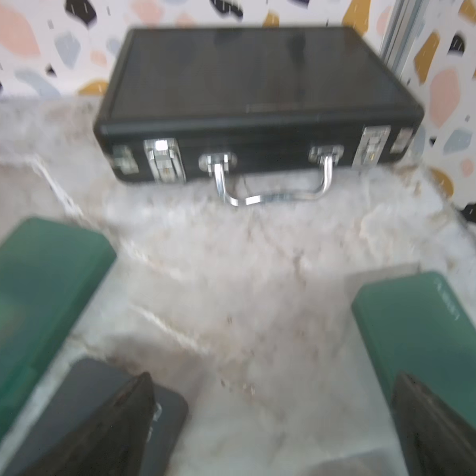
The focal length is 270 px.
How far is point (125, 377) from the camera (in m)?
0.15
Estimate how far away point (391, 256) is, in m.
0.24
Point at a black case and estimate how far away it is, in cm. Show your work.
Pixel: (260, 95)
Edges: (101, 105), (417, 102)
Size in the image = √((417 − 101)² + (105 − 102)²) = 316 px
Real size ≈ 28.4 cm
Distance = focal length × real size ÷ size in the image = 270 × 28.4 ÷ 316 = 24.3 cm
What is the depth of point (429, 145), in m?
0.37
